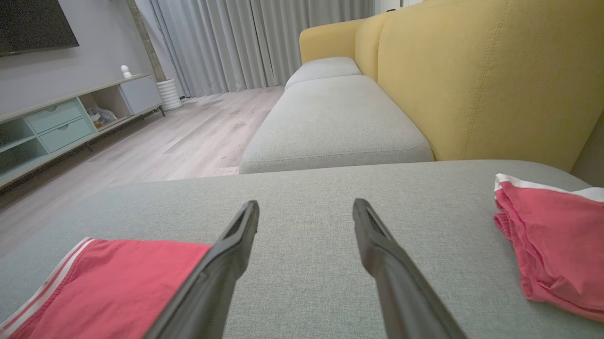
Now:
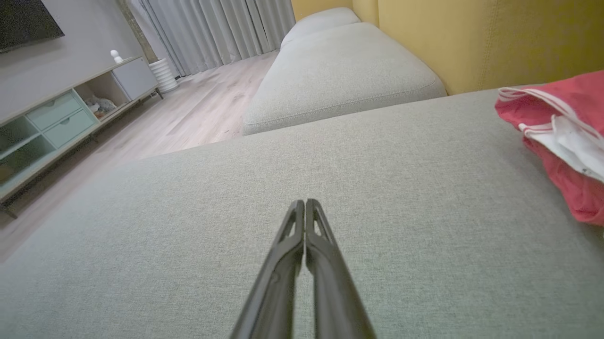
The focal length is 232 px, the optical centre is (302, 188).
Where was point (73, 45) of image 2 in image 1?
[86, 56]
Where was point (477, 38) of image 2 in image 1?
[461, 113]
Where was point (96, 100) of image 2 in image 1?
[97, 110]
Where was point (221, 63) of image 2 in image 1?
[226, 90]
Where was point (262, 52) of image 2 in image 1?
[267, 86]
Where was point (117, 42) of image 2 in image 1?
[128, 57]
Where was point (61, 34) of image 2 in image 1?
[76, 44]
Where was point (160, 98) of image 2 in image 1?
[162, 115]
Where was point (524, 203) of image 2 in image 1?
[491, 281]
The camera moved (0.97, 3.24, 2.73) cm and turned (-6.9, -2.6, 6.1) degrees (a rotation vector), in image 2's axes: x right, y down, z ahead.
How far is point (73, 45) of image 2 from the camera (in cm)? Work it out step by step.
In image 1: (86, 56)
Lens distortion: too large to triangulate
Depth by eye ≈ 208.6 cm
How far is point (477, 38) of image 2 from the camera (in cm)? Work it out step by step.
In image 1: (461, 113)
Lens distortion: too large to triangulate
Depth by eye ≈ 45.5 cm
